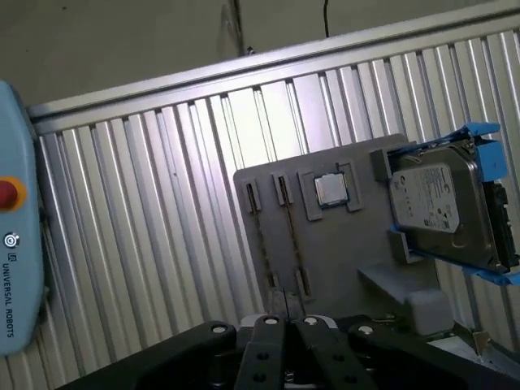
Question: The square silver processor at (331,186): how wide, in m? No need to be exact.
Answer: 0.03 m

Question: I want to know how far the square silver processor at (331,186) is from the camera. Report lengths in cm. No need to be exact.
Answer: 36 cm

